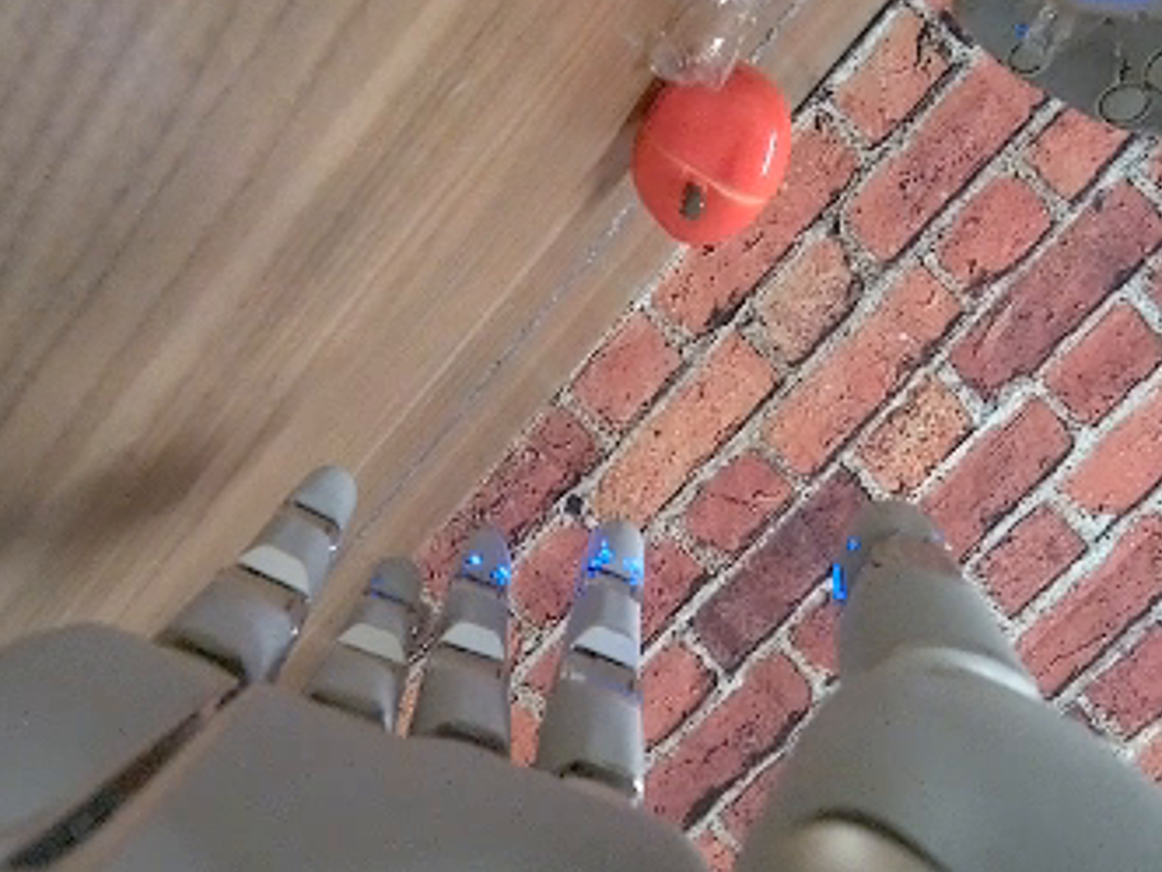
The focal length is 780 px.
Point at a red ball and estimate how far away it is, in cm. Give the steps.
Position in the image: (715, 127)
Endpoints: (635, 155), (785, 155)
Size in pixels = 785 - 635 = 150 px
Actual size ~ 5.4 cm
Depth = focal length * actual size / size in pixels = 780 * 5.4 / 150 = 28.1 cm
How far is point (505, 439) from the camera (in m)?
0.610
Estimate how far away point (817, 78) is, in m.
0.597
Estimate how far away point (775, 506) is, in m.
0.658
